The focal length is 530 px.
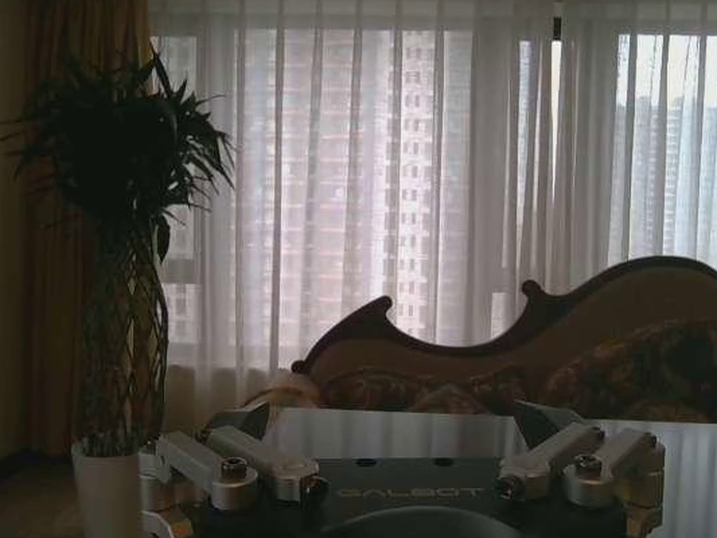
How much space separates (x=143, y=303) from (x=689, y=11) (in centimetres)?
277.5

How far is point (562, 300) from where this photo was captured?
6.402ft

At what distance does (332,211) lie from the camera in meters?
2.564

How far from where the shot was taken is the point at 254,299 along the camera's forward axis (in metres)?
2.583

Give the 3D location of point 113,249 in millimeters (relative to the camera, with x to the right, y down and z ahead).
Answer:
(-862, -68, 1870)

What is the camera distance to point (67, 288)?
2.439 m

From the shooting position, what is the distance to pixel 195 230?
8.553ft

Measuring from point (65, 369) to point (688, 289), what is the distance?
8.661 feet

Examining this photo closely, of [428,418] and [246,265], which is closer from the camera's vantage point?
[428,418]

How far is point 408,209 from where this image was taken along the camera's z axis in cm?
255.3

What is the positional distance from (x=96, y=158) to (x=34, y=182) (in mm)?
844

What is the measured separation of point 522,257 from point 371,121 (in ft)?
3.191

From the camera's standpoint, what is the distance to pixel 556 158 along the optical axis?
2.538 meters

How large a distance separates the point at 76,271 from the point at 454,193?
70.90 inches

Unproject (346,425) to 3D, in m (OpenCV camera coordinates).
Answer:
(-0.015, 0.196, 0.653)

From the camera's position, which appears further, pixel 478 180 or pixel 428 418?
pixel 478 180

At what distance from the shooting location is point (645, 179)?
2.526 m

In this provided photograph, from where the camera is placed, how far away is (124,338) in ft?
6.158

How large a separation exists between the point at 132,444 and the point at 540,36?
2.478 m

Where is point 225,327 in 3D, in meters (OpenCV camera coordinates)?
(-0.654, 0.288, 2.593)

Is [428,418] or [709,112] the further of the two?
[709,112]
